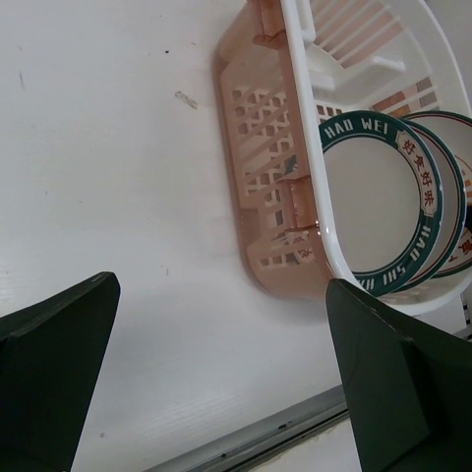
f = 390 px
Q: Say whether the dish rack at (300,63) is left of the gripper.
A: No.
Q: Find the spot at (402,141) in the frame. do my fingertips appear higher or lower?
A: Lower.
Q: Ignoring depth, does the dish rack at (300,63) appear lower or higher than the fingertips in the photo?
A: Higher.
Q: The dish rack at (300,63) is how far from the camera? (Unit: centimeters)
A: Approx. 33.1 centimeters.
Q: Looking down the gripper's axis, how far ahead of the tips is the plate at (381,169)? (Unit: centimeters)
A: Approx. 22.4 centimeters.
